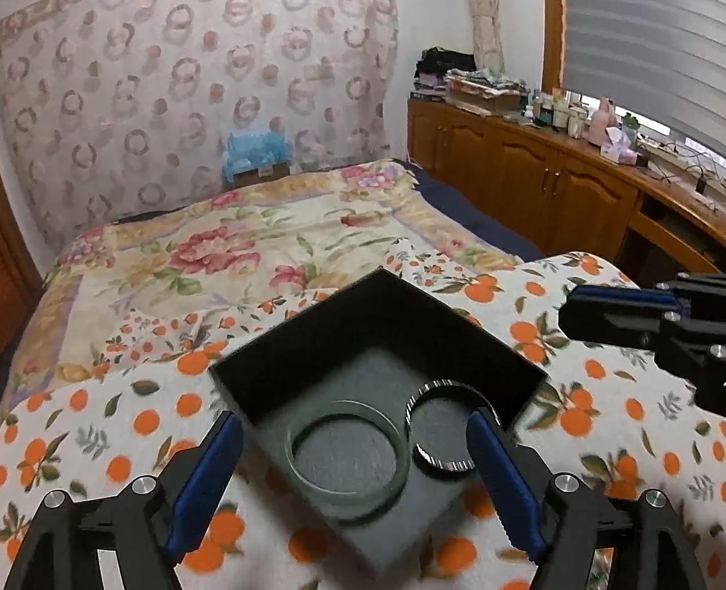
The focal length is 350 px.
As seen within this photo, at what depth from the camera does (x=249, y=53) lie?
4.742 ft

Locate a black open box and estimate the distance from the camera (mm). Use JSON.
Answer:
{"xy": [300, 346], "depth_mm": 201}

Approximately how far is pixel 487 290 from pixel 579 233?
3.923 ft

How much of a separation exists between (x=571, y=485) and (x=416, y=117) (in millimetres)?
2258

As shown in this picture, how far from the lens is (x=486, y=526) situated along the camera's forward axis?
0.481ft

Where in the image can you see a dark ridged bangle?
[449,427]

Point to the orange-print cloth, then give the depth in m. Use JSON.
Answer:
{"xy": [609, 419], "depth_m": 0.192}

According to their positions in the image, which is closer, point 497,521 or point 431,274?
point 497,521

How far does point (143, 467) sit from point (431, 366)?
20.2 centimetres

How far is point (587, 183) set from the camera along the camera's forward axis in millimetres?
1085

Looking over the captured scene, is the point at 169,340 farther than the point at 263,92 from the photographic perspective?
No

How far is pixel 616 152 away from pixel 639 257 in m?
0.452

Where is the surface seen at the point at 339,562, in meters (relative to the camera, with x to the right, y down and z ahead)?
(-0.011, 0.132, 0.134)

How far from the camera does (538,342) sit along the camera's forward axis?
25.1cm

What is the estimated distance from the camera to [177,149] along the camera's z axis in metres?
1.562

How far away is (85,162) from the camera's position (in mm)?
1307

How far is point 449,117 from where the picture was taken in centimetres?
171.1

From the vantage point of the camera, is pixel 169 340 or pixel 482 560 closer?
pixel 482 560

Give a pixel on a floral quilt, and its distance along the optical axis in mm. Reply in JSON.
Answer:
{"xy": [244, 234], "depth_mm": 987}

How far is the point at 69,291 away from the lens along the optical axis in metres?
0.727

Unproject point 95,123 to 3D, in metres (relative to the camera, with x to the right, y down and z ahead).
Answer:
(-1.373, -0.939, 1.233)

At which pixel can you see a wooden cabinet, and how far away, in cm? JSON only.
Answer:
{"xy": [558, 185], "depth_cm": 121.7}

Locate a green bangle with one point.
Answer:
(348, 461)
